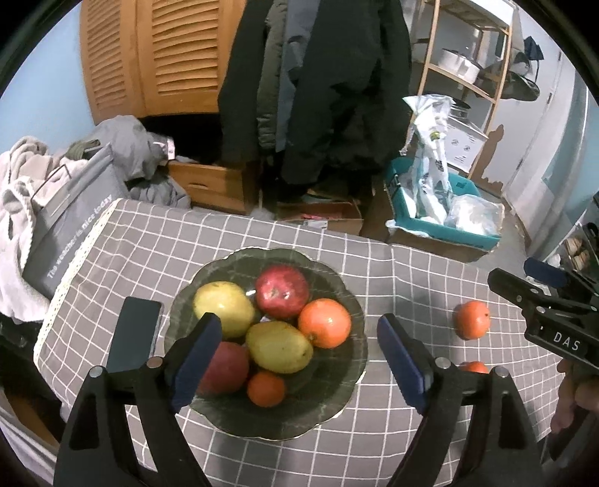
Question: Camera-wise, pixel 453,337 or pixel 237,430, which is closer? Format: JSON
Answer: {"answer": "pixel 237,430"}

Question: Give a pixel on any pears, and its distance along the optical axis in cm. Format: JSON
Answer: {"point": [279, 346], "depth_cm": 22}

Question: Measure the straight-line distance from pixel 481,345 to pixel 310,344. In cm, please. Roughly is fine. Format: JSON
Answer: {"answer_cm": 33}

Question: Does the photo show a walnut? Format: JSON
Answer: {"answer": false}

